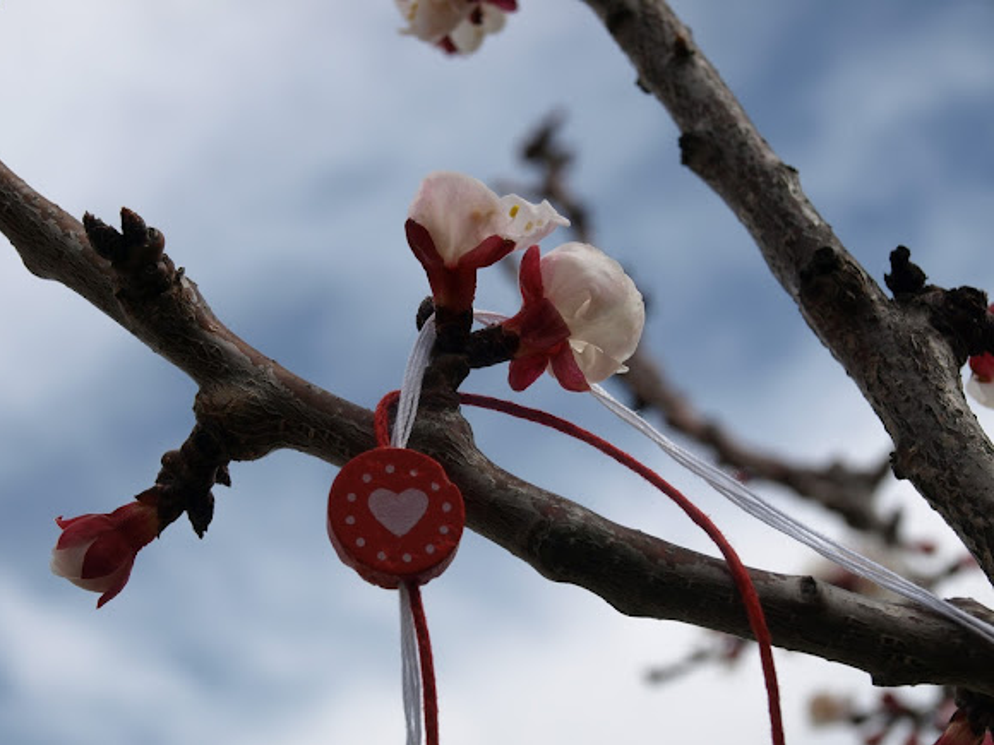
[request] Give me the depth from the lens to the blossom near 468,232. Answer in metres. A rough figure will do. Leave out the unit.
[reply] 0.21
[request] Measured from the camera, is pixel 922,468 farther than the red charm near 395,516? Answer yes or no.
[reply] yes
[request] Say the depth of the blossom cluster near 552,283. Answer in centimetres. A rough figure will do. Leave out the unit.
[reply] 22
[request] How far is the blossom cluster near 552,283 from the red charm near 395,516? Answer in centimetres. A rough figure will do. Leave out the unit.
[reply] 4
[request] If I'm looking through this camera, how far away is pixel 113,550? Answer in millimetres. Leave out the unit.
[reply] 214
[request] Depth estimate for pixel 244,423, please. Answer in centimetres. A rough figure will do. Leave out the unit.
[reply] 21
